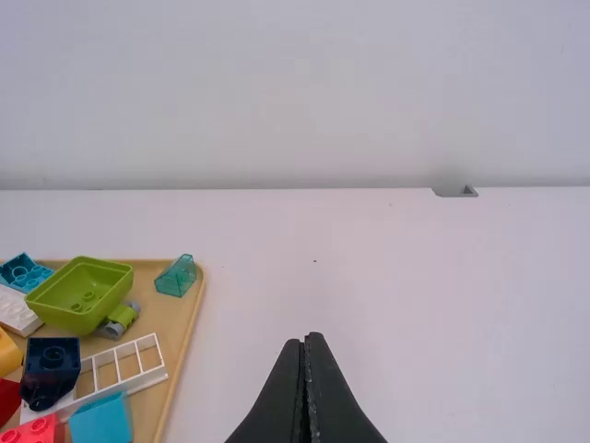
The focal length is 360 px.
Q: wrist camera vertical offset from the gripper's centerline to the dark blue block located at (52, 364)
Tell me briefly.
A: 122 millimeters down.
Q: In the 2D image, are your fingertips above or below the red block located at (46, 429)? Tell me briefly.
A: In the 2D image, the fingertips are above the red block located at (46, 429).
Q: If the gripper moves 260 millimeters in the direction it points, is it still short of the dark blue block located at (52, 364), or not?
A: no
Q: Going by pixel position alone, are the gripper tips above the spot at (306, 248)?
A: No.
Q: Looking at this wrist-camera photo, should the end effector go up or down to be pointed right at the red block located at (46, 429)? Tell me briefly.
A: Down, in the camera frame.
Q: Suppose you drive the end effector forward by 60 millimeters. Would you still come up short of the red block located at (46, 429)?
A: yes
